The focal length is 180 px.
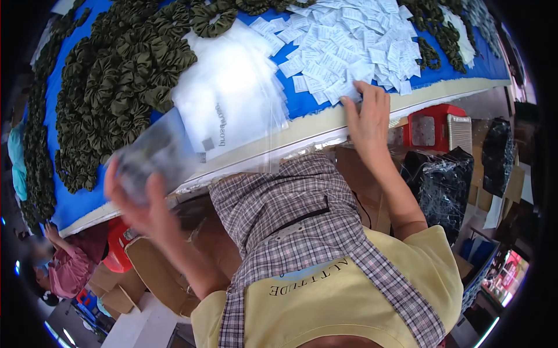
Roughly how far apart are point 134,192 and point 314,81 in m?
0.34

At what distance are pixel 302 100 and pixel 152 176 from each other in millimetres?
278

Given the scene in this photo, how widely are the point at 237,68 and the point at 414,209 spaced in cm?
46.0

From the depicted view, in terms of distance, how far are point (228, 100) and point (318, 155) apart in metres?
0.30

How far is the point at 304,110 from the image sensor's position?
315 millimetres

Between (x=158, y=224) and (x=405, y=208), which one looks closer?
(x=158, y=224)

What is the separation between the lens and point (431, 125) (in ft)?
3.34

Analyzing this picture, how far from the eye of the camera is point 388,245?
0.682 ft

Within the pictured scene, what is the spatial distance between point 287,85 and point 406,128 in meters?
0.99

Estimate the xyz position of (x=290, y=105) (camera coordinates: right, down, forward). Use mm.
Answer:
(33, -120, 313)

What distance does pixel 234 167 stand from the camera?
1.092 feet

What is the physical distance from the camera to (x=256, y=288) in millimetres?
222

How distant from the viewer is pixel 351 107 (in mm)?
285

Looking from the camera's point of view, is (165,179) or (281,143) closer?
(165,179)

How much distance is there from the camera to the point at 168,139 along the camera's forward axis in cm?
20.6

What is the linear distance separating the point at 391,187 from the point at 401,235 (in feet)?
0.53

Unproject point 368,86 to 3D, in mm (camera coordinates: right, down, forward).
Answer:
(164, -145, 250)

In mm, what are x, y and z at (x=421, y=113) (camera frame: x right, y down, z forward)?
(1223, -467, 1031)

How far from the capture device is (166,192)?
213mm

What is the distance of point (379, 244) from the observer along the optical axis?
0.22m
